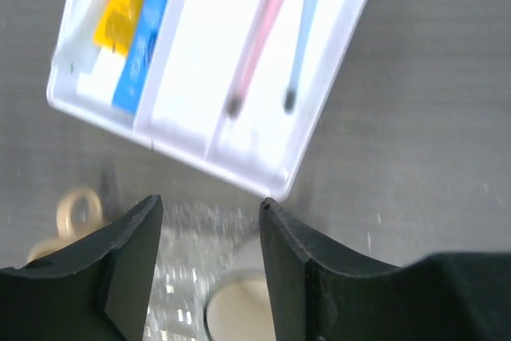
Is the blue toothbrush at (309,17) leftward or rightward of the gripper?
It's right for the blue toothbrush at (309,17).
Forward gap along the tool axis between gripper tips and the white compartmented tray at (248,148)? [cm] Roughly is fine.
14 cm along the approach axis.
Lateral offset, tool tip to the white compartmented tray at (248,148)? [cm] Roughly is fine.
I'd say 4 cm to the right.
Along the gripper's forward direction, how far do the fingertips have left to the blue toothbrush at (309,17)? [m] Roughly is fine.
0.21 m.
